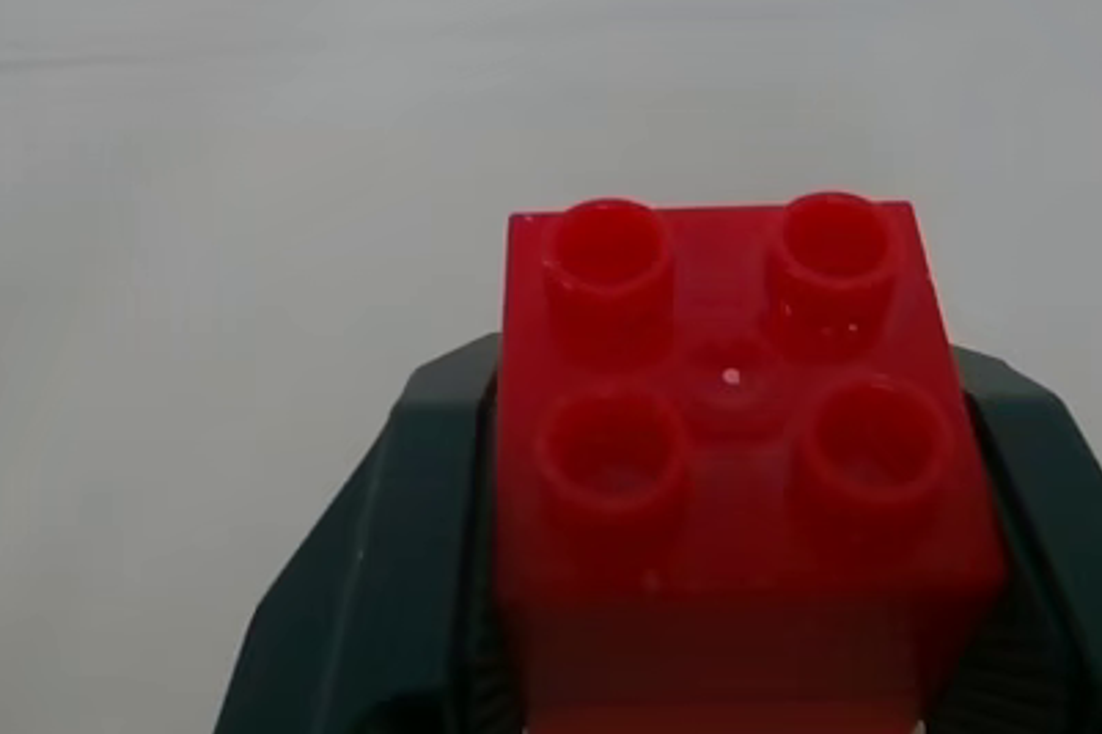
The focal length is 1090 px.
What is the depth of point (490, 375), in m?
0.080
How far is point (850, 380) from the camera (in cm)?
6.7
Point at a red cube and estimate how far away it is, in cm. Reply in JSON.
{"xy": [751, 551], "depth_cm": 6.4}
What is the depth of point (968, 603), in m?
0.064
